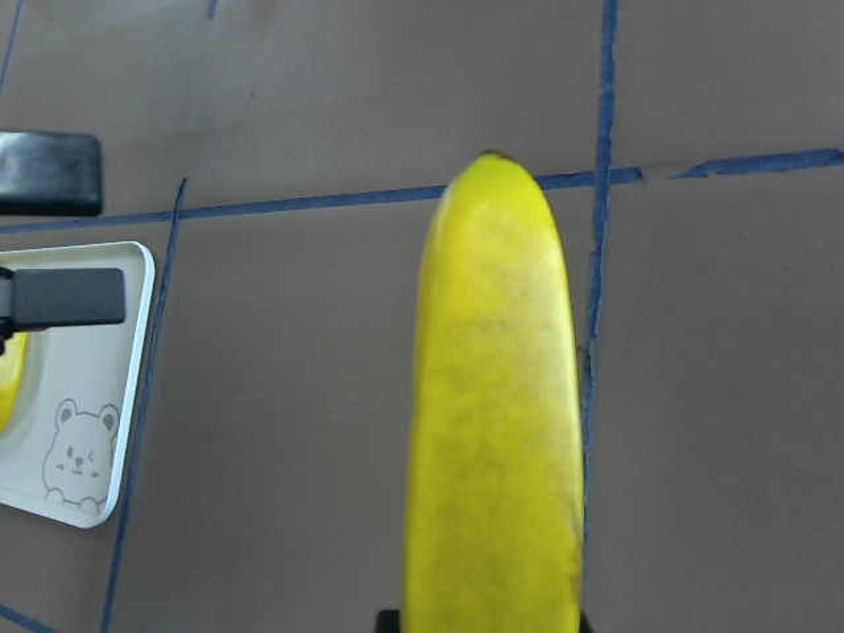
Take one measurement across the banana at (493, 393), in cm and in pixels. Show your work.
True size ≈ 3.3 cm
Edges: (412, 391), (576, 397)
Size in pixels = √((576 − 412)² + (397 − 391)²) = 164 px
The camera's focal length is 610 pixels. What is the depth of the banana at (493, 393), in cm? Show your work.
Distance = focal length × true size / size in pixels = 610 × 3.3 / 164 = 12.3 cm
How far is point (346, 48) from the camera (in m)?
0.516
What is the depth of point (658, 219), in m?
0.365
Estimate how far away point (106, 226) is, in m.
0.635
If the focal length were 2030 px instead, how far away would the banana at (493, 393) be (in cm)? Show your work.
Distance = focal length × true size / size in pixels = 2030 × 3.3 / 164 = 40.8 cm
